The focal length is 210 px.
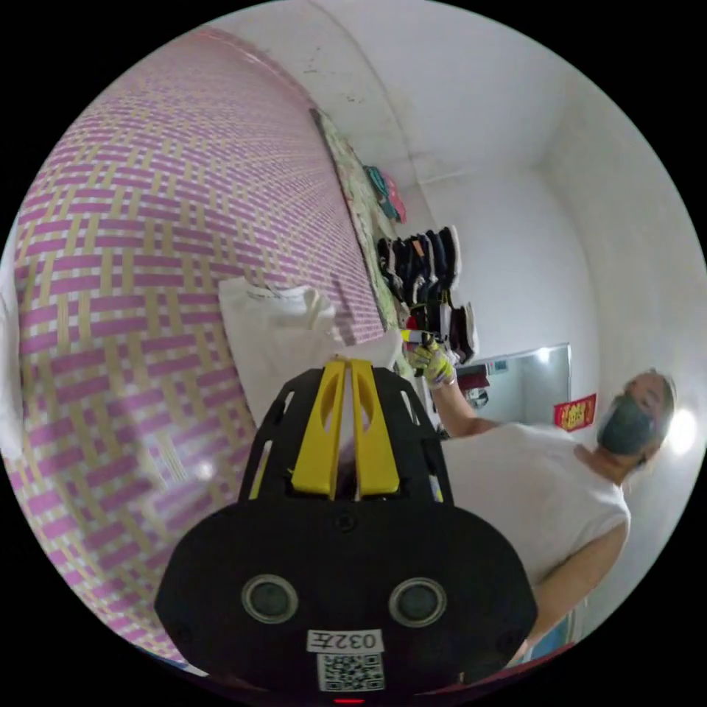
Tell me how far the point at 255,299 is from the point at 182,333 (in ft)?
0.511

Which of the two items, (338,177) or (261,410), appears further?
(338,177)

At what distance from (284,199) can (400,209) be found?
2156 mm

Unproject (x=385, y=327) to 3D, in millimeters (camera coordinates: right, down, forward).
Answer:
(161, -168, 1090)

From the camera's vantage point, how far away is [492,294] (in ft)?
6.862

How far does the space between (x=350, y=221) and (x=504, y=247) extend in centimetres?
212.8

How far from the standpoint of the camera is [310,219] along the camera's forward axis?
59.4 centimetres

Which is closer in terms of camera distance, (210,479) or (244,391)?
(210,479)

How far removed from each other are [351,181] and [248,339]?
1328mm

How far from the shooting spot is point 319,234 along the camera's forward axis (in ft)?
2.104

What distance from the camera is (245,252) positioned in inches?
13.17

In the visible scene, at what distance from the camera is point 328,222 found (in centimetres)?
71.8

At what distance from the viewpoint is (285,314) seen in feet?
1.346

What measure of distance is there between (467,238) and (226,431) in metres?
2.838

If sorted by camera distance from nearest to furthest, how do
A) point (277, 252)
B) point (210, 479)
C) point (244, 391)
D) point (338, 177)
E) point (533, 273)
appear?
point (210, 479)
point (244, 391)
point (277, 252)
point (338, 177)
point (533, 273)

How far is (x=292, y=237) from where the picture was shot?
48.6 cm

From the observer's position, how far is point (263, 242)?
0.382 meters

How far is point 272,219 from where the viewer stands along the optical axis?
1.376 ft

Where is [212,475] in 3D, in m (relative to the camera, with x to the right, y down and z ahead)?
(-0.188, 0.153, 0.209)

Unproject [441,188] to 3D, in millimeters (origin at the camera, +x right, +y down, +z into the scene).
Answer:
(1108, -2193, 1988)

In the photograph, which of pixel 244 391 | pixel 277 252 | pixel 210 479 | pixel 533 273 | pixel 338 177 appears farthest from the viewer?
pixel 533 273

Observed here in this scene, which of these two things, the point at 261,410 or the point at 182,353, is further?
the point at 261,410

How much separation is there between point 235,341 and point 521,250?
2979 mm
